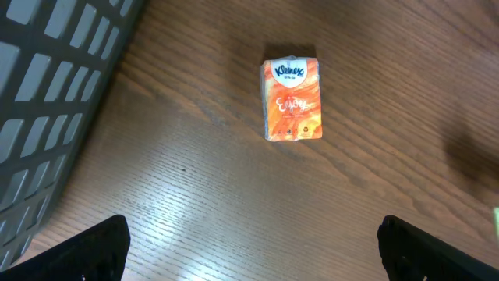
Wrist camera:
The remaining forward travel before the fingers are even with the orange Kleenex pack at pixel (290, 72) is 16.2 centimeters.
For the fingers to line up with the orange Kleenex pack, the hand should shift 3.6 centimeters to the right.
